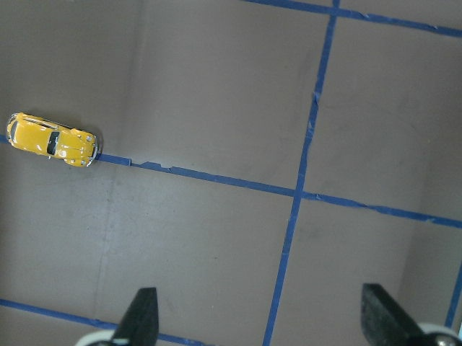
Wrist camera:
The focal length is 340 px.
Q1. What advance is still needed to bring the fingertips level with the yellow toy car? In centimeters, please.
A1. 27.1

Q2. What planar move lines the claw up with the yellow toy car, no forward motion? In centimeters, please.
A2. left by 26.4 / up by 7.8

